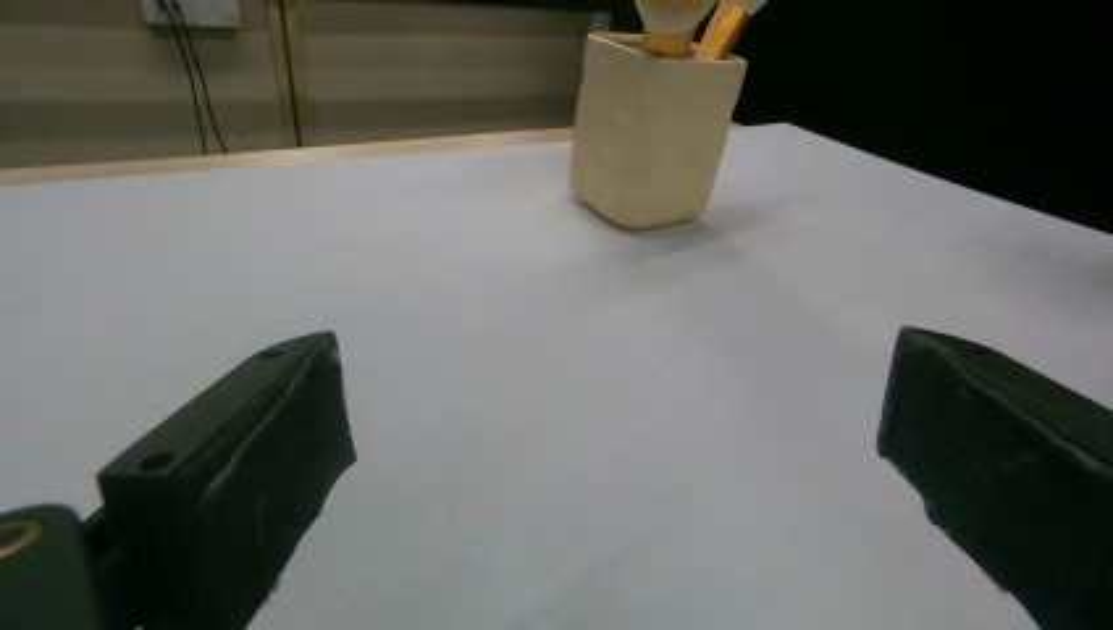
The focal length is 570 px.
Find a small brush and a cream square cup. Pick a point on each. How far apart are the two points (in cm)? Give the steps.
Small brush: pixel (665, 43), depth ≈ 31.3 cm
Cream square cup: pixel (654, 108), depth ≈ 32.9 cm
Difference in the image plane ≈ 3.1 cm
Depth difference = 32.9 − 31.3 = 1.6 cm
Total distance = √(difference in the image plane² + depth difference²) = √(3.1² + 1.6²) = 3.5 cm
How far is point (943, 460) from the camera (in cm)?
8.0
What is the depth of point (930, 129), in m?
0.827
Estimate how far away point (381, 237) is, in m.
0.332
